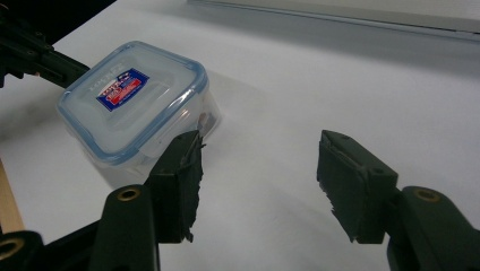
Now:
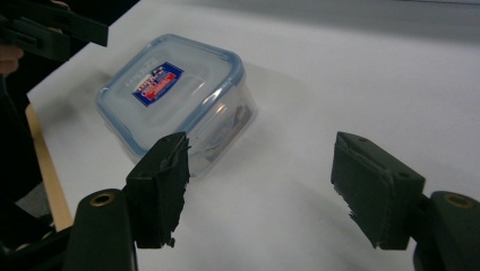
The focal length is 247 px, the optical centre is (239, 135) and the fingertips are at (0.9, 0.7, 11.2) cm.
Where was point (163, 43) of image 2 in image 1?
[130, 49]
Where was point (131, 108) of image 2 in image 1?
[95, 113]
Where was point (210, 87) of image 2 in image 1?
[174, 94]
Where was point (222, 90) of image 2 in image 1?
[186, 97]
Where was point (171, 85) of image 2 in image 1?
[136, 90]
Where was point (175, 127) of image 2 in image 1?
[139, 131]
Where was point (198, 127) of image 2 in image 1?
[162, 131]
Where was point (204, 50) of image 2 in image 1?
[169, 58]
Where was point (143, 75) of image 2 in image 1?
[108, 80]
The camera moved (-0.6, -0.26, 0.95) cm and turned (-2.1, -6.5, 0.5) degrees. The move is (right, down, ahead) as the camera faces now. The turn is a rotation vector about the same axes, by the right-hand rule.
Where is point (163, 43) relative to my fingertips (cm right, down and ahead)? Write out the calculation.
Match in image 1: (130, 49)
Lens distortion: small
With the camera's turn undone = (130, 49) rotated by (2.1, 6.5, -0.5) degrees = (160, 43)
Shift in x = 160 − 163 = -3 px, too small to triangulate
Depth ≈ 21.7 cm
Right of the camera = (x − centre x) × depth ÷ focal length = (163 − 239) × 21.7 ÷ 247 = -6.7 cm
Down from the camera = (y − centre y) × depth ÷ focal length = (43 − 135) × 21.7 ÷ 247 = -8.1 cm
Offset = (right, down, depth) − fingertips = (-6.7, -8.1, 21.7) − (0.9, 0.7, 11.2) = (-7.6, -8.8, 10.5) cm
Would closing now pinch that exact spot? no
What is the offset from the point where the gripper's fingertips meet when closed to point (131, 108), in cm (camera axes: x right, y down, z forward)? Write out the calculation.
Match in image 1: (95, 113)
Lens distortion: small
With the camera's turn undone = (95, 113) rotated by (2.1, 6.5, -0.5) degrees = (130, 106)
Shift in y = 106 − 108 = -2 px, too small to triangulate
Depth ≈ 17.7 cm
Right of the camera = (x − centre x) × depth ÷ focal length = (131 − 239) × 17.7 ÷ 247 = -7.7 cm
Down from the camera = (y − centre y) × depth ÷ focal length = (108 − 135) × 17.7 ÷ 247 = -1.9 cm
Offset = (right, down, depth) − fingertips = (-7.7, -1.9, 17.7) − (0.9, 0.7, 11.2) = (-8.6, -2.6, 6.5) cm
Would closing now pinch that exact spot? no
